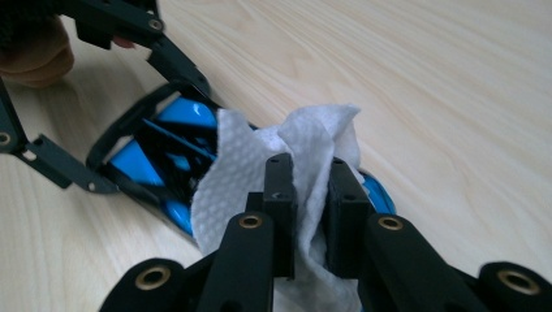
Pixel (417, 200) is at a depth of 142 mm.
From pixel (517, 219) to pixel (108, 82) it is 270 mm.
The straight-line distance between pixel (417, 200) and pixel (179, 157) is 120 mm.
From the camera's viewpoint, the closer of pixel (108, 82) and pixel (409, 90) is pixel (409, 90).
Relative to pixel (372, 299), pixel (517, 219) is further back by 70 mm.
